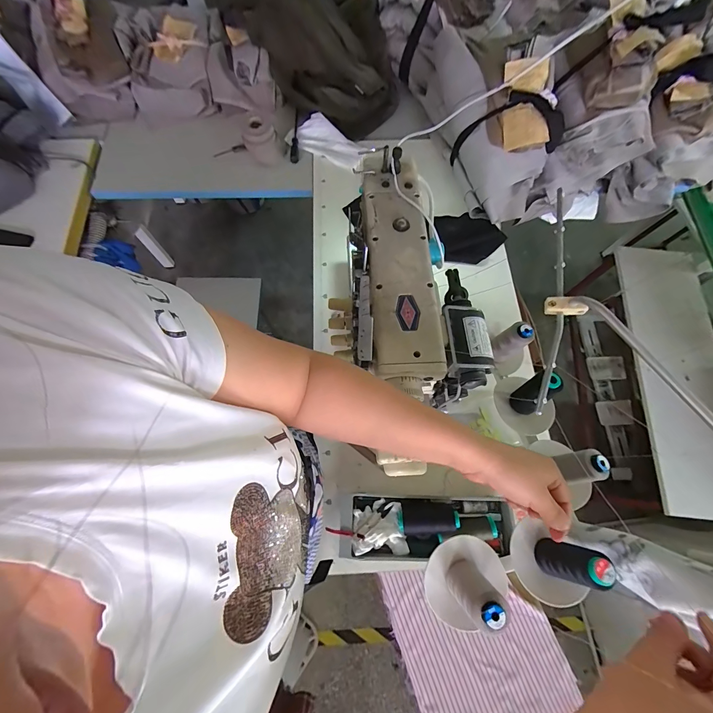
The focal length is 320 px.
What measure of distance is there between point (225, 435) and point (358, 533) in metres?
0.49

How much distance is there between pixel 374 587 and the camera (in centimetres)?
122.3

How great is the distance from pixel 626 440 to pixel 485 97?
4.754 ft

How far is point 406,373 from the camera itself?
1.438 feet

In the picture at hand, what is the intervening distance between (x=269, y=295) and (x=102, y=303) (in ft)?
4.81

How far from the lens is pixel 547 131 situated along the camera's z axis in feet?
2.45

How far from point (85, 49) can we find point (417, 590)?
5.876 feet

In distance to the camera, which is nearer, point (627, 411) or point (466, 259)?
point (466, 259)

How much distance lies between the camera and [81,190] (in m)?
0.95

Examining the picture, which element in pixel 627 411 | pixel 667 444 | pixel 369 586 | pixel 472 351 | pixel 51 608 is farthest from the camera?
pixel 627 411

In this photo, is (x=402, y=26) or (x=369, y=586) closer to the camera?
(x=402, y=26)

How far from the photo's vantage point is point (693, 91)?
0.80 meters

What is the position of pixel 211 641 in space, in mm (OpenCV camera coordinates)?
(-98, 192, 218)

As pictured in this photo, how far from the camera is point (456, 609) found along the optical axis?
18.50 inches

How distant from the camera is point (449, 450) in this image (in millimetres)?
344

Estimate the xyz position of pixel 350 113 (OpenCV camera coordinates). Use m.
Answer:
(-0.018, -0.791, 1.053)

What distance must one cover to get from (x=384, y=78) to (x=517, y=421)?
1127 mm

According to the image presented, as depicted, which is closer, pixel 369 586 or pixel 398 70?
pixel 398 70

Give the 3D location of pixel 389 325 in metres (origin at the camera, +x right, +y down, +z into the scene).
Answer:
(0.047, -0.043, 0.459)

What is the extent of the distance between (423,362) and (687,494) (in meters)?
1.16

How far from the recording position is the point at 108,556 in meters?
0.17

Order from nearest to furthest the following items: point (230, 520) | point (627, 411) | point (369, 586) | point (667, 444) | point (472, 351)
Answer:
point (230, 520) → point (472, 351) → point (667, 444) → point (369, 586) → point (627, 411)

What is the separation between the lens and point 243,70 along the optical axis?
99.8cm
